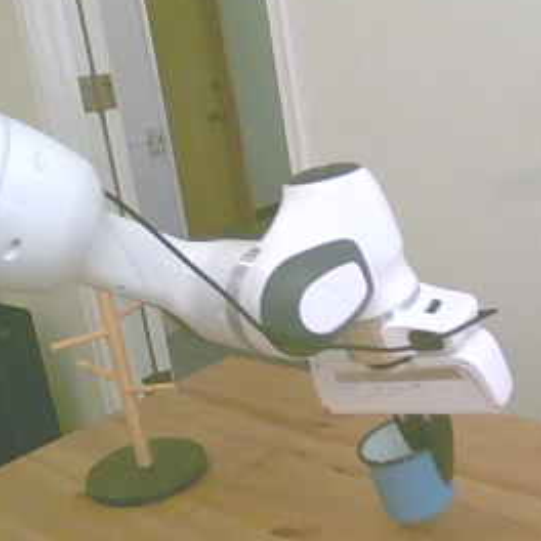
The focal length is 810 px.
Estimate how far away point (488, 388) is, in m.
0.71
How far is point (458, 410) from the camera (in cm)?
74.8
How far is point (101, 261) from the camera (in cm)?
62.6
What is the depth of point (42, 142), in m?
0.51
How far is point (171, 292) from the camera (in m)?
0.69
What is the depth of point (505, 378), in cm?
72.2
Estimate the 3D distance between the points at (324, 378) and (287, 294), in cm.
20.2
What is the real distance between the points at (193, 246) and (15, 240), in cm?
23.6
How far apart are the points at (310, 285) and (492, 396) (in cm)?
20.7
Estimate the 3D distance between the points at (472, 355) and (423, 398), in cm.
8.3
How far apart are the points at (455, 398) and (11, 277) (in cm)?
40.4
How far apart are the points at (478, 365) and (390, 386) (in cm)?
10.3
